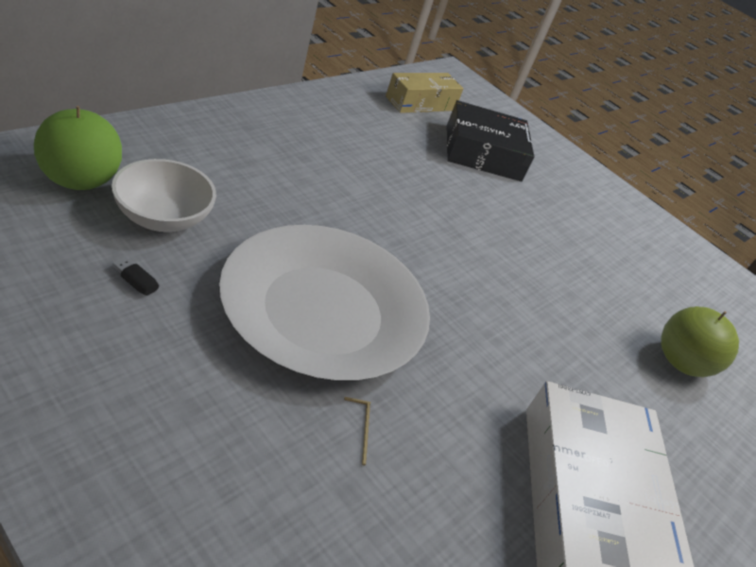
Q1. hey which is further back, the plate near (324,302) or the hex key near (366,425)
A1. The plate

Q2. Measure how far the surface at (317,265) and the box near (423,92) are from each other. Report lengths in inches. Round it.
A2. 14 in

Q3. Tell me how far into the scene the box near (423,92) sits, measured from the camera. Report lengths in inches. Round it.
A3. 34 in

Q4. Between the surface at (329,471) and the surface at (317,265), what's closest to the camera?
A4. The surface at (329,471)

